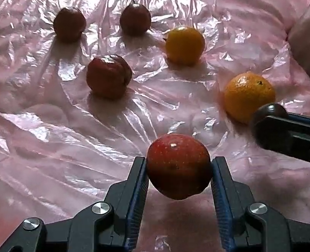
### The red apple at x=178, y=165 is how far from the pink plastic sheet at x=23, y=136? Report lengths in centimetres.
In the real scene, the pink plastic sheet at x=23, y=136 and the red apple at x=178, y=165 are separated by 11.2 centimetres, point to point.

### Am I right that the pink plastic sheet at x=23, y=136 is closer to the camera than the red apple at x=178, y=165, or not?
No

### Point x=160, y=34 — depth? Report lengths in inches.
The estimated depth of point x=160, y=34 from the camera is 9.0 inches.

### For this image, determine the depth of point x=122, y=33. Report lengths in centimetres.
In this image, the depth of point x=122, y=33 is roughly 22.3 centimetres.

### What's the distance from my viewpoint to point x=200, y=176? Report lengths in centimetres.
Point x=200, y=176 appears at a camera distance of 10.6 centimetres.

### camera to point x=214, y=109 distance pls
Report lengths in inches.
The range from the camera to point x=214, y=109 is 7.3 inches.

